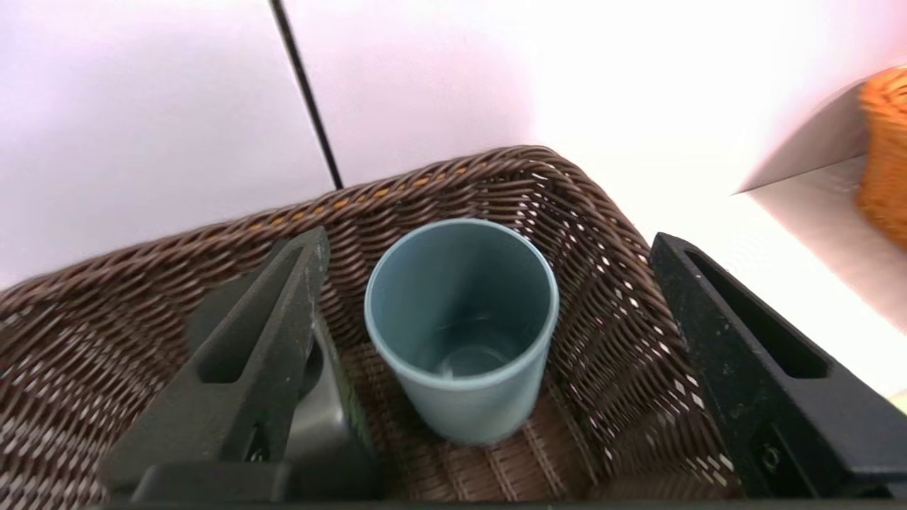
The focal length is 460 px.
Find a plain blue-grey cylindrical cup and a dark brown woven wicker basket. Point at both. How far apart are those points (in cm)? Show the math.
Plain blue-grey cylindrical cup: pixel (461, 291), depth ≈ 23.4 cm
Dark brown woven wicker basket: pixel (618, 440), depth ≈ 22.1 cm
Gap across the image ≈ 10.4 cm
Depth gap = 23.4 − 22.1 = 1.3 cm
Total distance = √(gap across the image² + depth gap²) = √(10.4² + 1.3²) = 10.5 cm
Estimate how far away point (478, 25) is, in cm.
19.2
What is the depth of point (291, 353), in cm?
9.5
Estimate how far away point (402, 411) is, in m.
0.259
